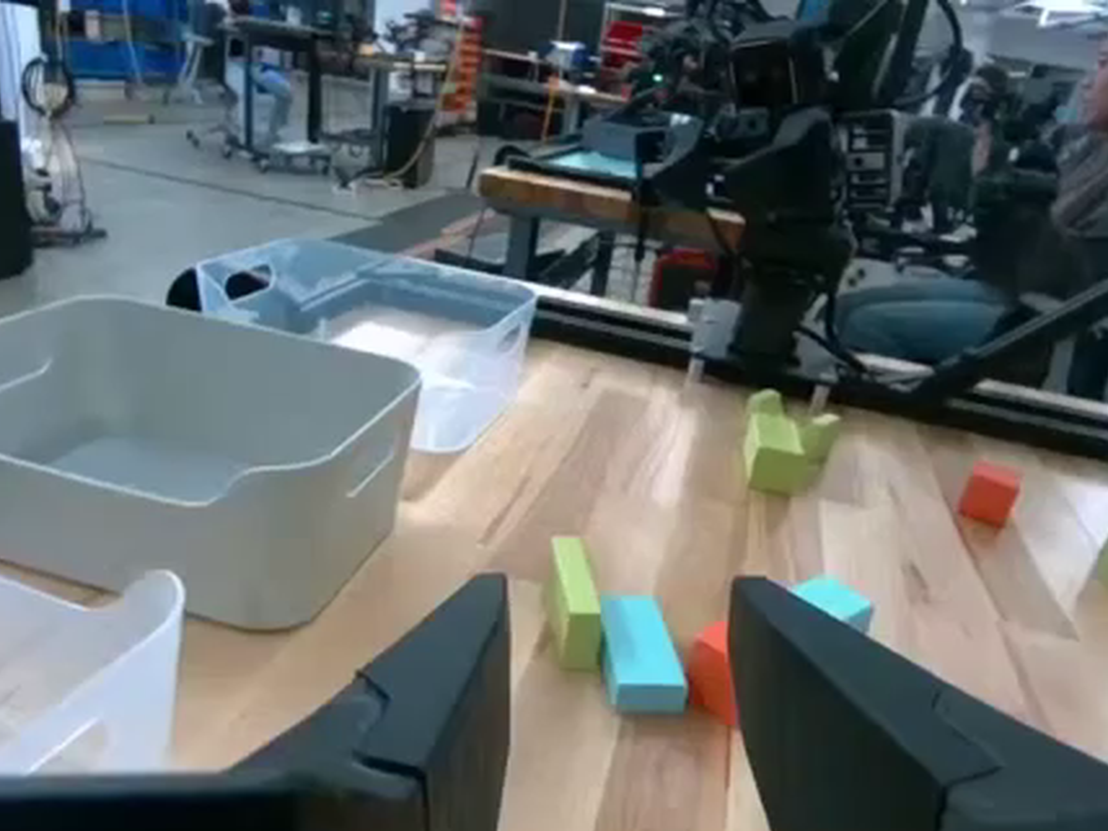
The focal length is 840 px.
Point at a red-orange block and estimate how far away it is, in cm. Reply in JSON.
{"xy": [705, 648], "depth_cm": 33.9}
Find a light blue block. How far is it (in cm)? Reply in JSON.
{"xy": [643, 661], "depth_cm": 34.4}
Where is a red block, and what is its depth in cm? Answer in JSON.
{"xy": [992, 482], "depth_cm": 54.7}
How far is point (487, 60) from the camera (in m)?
4.35
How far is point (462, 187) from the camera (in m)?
5.25
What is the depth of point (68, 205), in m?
4.05
